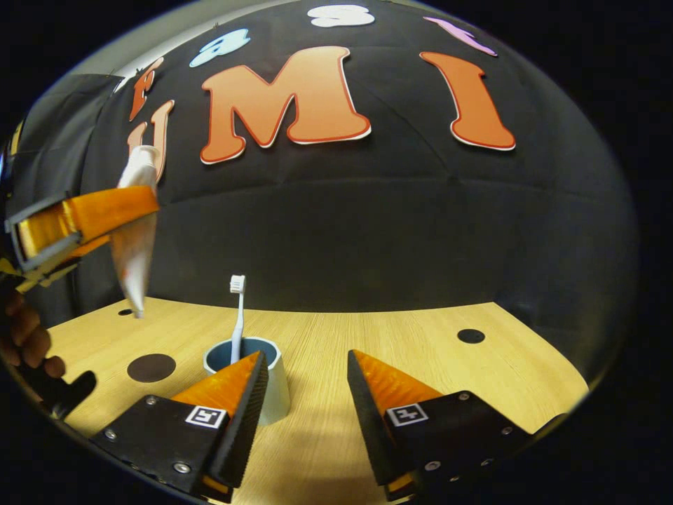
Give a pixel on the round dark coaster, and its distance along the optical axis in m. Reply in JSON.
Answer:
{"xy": [151, 367], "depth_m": 0.226}

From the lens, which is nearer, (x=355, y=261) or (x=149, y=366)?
(x=149, y=366)

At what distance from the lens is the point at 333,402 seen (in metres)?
0.217

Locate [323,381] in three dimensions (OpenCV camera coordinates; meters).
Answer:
(-0.011, 0.200, 0.262)

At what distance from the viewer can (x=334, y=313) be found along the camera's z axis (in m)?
0.493

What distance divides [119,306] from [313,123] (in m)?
0.827

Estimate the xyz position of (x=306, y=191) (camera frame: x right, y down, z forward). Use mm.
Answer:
(-56, -135, 416)

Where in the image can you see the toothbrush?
(237, 342)

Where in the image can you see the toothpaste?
(133,259)

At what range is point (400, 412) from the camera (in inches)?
2.39

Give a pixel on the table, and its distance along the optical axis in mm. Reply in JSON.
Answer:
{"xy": [413, 351], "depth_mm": 321}

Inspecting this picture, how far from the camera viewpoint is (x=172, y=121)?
0.395 metres

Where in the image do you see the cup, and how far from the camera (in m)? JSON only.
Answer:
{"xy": [273, 400], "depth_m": 0.171}

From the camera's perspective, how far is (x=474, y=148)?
338 mm

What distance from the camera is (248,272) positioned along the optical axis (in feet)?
1.612

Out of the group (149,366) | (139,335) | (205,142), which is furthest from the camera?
(205,142)

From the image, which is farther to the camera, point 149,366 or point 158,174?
point 158,174

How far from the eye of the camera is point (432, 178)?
1.235 feet

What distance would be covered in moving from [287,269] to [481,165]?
488 millimetres

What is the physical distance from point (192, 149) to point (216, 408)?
0.591 meters

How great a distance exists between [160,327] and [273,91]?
2.180ft

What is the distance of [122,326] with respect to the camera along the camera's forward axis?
0.337 meters
